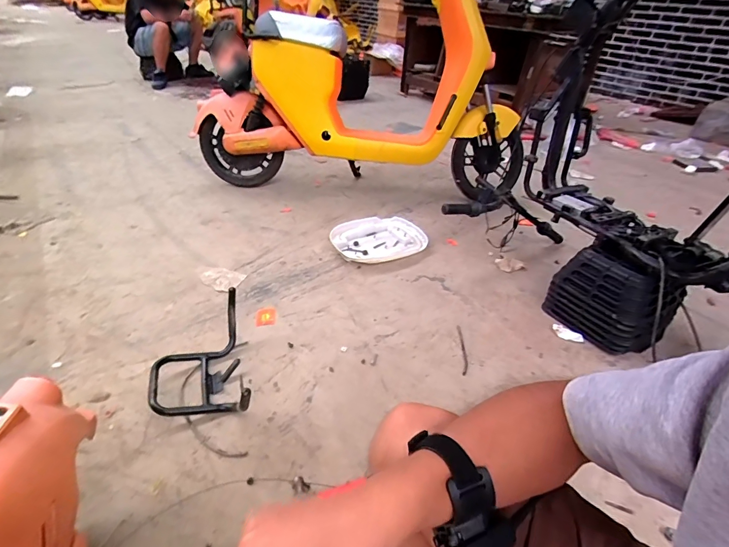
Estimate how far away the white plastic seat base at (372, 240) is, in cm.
146.5
